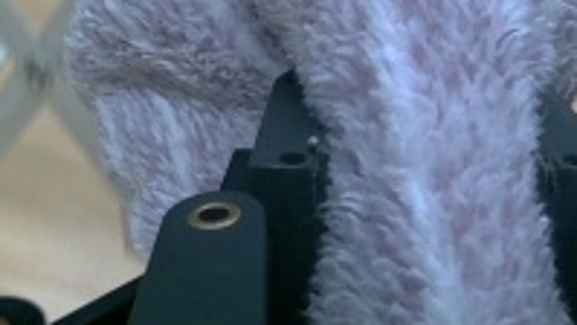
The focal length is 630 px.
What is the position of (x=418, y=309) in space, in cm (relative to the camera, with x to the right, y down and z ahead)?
(1.5, 1.7, 7.3)

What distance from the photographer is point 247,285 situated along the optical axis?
63 millimetres

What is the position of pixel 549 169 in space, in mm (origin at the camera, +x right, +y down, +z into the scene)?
(33, 1, 77)

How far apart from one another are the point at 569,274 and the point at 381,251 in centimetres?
2.4

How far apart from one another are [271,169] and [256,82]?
3.9cm

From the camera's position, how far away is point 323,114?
0.086 meters

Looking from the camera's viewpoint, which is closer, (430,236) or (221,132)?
(430,236)

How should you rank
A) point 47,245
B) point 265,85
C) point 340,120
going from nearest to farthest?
point 340,120, point 265,85, point 47,245

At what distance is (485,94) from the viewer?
0.263ft

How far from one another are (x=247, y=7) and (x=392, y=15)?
3.4cm

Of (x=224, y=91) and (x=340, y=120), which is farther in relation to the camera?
(x=224, y=91)

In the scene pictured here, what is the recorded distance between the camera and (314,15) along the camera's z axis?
3.46 inches

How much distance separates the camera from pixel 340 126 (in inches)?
3.30

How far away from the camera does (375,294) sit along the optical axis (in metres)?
0.076

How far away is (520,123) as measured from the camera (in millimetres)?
80

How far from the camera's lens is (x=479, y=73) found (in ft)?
0.265

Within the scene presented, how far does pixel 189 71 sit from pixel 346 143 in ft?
0.153

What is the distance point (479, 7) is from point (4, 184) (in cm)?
26.5

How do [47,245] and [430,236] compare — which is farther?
[47,245]

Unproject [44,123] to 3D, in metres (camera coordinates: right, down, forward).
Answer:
(-0.121, -0.021, 0.331)

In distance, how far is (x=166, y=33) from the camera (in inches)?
4.55

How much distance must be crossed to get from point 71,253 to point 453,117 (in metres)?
0.225

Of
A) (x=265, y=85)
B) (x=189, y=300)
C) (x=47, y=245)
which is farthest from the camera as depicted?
(x=47, y=245)
